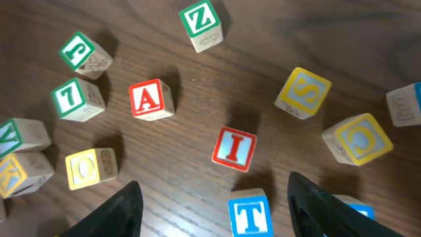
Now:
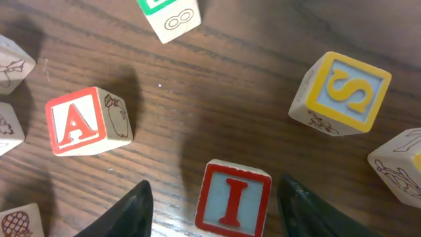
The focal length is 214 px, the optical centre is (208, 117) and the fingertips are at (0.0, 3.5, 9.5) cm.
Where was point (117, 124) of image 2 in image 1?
[168, 102]
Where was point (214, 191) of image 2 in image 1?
[224, 141]
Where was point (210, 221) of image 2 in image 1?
[221, 158]
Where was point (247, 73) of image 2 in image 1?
[250, 75]
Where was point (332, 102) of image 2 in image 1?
[296, 97]
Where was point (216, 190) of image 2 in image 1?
[225, 141]
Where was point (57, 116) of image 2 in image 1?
[135, 94]
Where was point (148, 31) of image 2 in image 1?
[188, 44]
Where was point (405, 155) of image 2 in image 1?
[334, 129]
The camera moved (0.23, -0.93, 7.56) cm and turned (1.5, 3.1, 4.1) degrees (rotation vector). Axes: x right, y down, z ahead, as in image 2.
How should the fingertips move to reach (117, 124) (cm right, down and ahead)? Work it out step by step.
Match in image 1: (168, 102)
Lens distortion: small
Corrected for the turn = (168, 102) rotated by (-1.5, -3.1, -4.1) degrees = (155, 111)
Shift in x = 155 - 117 = 38 px
Pixels from centre = 155 - 208 = -53 px
Depth = (focal length · move right - pixels from centre · move ahead) / shift = (214 · 0.23 - (-53) · 7.56) / 38 = (49.22 - (-400.68)) / 38 = 449.9 / 38 = 11.8 cm
Right of the camera = (x - centre x) · depth / focal length = (117 - 208) · 11.8 / 214 = -5.0 cm
Down from the camera = (y - centre y) · depth / focal length = (124 - 117) · 11.8 / 214 = 0.4 cm
Offset = (right, down, depth) - fingertips = (-5.0, 0.4, 11.8) - (0.0, 3.5, 9.5) = (-5.0, -3.1, 2.3) cm
Would closing now pinch that exact spot? no
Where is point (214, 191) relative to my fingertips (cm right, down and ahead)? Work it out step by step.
Match in image 1: (224, 141)
Lens distortion: small
Corrected for the turn = (224, 141) rotated by (-1.5, -3.1, -4.1) degrees = (214, 146)
Shift in y = 146 - 191 = -45 px
Pixels from centre = 146 - 117 = 29 px
Depth = (focal length · move down - pixels from centre · move ahead) / shift = (214 · (-0.93) - 29 · 7.56) / (-45) = (-199.02 - 219.24) / (-45) = -418.26 / (-45) = 9.3 cm
Right of the camera = (x - centre x) · depth / focal length = (214 - 208) · 9.3 / 214 = 0.3 cm
Down from the camera = (y - centre y) · depth / focal length = (191 - 117) · 9.3 / 214 = 3.2 cm
Offset = (right, down, depth) - fingertips = (0.3, 3.2, 9.3) - (0.0, 3.5, 9.5) = (0.3, -0.3, -0.2) cm
Would closing now pinch that exact spot? yes
